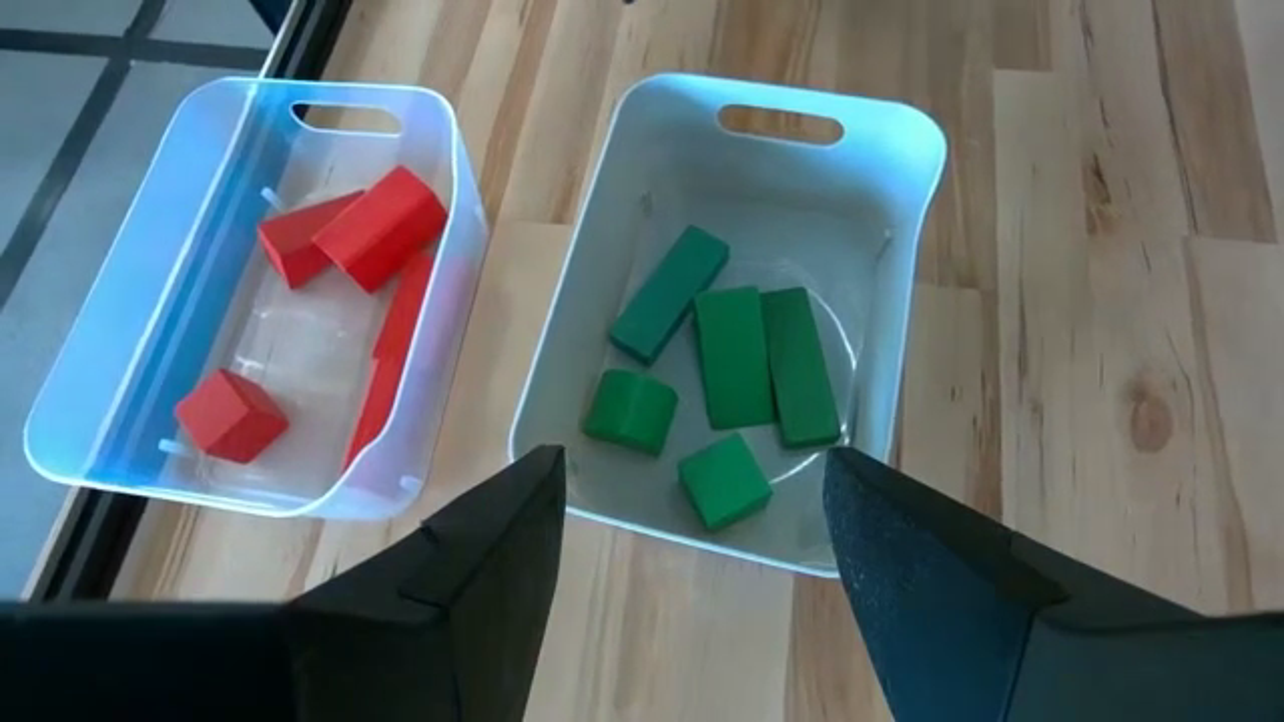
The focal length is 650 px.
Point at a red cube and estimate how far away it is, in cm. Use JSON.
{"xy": [233, 422], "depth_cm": 29.7}
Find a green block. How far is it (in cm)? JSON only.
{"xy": [693, 261], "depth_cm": 32.6}
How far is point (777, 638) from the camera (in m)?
0.279
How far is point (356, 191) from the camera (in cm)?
36.8
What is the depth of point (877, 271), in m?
0.329
